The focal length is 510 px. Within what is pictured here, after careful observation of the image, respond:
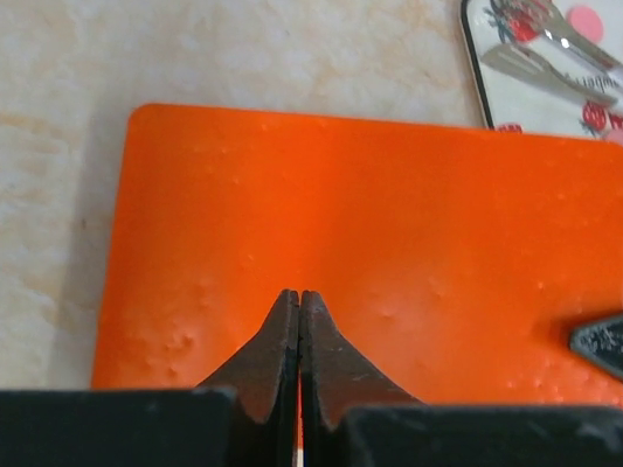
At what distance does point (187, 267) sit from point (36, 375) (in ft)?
0.440

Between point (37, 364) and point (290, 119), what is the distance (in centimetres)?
22.8

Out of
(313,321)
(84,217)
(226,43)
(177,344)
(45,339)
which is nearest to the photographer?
(313,321)

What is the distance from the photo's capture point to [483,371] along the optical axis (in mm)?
295

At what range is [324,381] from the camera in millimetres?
82

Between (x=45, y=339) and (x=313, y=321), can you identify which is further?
(x=45, y=339)

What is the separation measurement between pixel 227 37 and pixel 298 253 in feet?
0.706

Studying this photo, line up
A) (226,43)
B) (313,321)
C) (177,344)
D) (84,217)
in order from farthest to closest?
(226,43) → (84,217) → (177,344) → (313,321)

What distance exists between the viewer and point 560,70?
531mm

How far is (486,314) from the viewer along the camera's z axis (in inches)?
11.84

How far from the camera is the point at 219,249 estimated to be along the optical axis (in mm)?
293

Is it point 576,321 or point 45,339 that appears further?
point 45,339

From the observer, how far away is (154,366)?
28.0cm

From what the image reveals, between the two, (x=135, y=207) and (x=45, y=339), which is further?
(x=45, y=339)

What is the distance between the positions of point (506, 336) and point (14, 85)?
0.368 m

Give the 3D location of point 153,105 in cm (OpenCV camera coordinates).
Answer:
(-9.8, -7.9, 31.0)

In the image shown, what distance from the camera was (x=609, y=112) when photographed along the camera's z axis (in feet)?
1.763

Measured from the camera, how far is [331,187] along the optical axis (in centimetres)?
30.5

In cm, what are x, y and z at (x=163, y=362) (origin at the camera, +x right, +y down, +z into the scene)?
(-8.3, 7.2, 28.0)

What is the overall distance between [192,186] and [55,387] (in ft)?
0.537

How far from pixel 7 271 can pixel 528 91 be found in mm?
488

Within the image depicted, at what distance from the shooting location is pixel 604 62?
539 mm

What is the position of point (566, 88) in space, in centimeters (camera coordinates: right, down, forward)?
(26.4, -15.1, 52.8)
